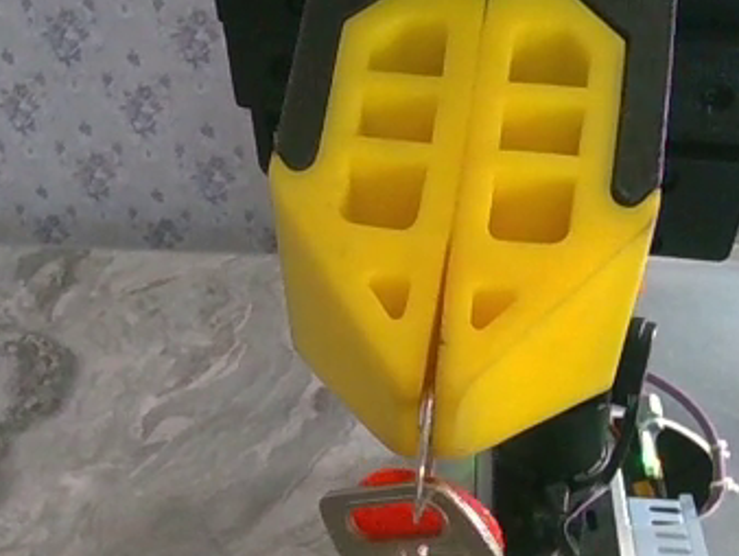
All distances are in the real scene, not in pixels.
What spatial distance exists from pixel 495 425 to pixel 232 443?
0.462 m

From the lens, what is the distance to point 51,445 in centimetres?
55.1

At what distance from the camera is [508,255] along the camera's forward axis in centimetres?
10.6

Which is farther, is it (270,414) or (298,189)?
(270,414)

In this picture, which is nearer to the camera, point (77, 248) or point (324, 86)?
point (324, 86)

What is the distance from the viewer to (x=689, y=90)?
15.6cm

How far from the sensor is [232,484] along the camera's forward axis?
518mm

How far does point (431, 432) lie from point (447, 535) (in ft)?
0.053

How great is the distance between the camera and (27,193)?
85.1 centimetres

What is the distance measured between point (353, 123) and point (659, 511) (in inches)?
17.61

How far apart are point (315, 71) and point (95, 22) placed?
0.701 metres

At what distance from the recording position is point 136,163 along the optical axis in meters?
0.821

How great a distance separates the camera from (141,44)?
2.503 feet

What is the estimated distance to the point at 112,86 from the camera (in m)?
0.785

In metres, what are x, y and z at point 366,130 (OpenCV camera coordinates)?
(0.000, -0.020, 0.120)

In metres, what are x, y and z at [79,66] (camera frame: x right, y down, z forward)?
(-0.256, -0.185, 0.779)

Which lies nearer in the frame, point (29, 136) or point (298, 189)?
point (298, 189)

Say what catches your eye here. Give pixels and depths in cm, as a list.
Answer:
- key (412,535): 10.7 cm
